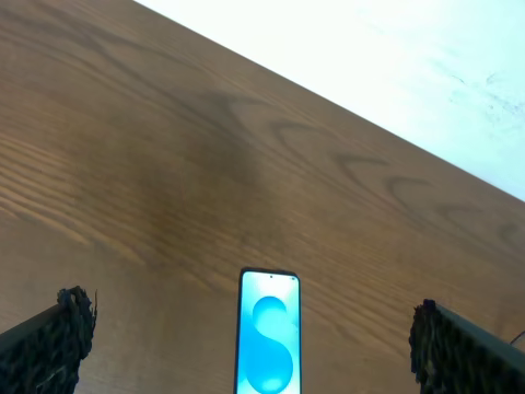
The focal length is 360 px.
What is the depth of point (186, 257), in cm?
40.6
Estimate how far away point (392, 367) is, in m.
0.444
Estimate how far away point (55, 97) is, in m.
0.422
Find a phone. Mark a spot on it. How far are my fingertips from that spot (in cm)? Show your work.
Where the fingertips would meet: pixel (248, 323), depth ~ 9.5 cm
Phone: pixel (267, 348), depth ~ 39.1 cm
Ahead = object depth - fingertip depth = 39.1 - 9.5 = 29.6 cm
Right of the fingertips ~ 1.8 cm
Down from the fingertips ~ 13.3 cm
Distance = sqrt(ahead**2 + right**2 + down**2) = sqrt(29.6**2 + 1.8**2 + 13.3**2) = 32.5 cm
